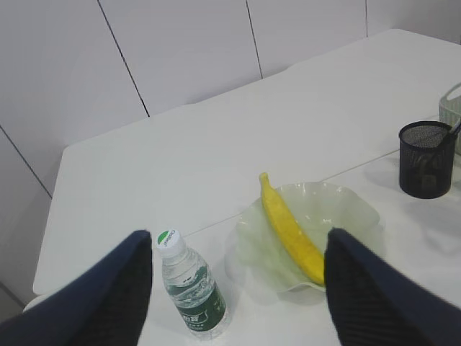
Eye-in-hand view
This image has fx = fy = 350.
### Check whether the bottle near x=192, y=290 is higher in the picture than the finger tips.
No.

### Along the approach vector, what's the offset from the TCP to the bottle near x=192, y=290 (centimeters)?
24.2 cm.

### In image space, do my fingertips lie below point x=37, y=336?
No.

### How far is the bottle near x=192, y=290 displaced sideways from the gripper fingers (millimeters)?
50 mm to the left.

